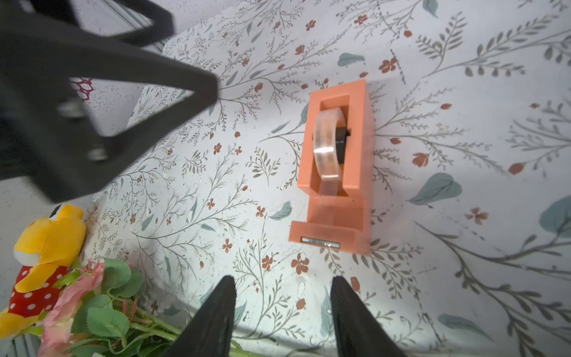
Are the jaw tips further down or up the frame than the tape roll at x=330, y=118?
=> The jaw tips are further down in the frame.
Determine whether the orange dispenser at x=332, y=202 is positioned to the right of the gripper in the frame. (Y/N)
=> Y
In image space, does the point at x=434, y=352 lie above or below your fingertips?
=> In the picture, the point at x=434, y=352 is below the fingertips.
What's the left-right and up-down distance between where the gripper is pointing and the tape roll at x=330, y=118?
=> The planar move that aligns the end effector with the tape roll is 29 mm right and 61 mm up.
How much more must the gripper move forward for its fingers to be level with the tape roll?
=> The along-axis distance from the fingertips to the tape roll works out to 69 mm.
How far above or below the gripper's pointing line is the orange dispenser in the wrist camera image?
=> In the wrist camera image, the vertical offset of the orange dispenser from the gripper's pointing line is 3 mm up.
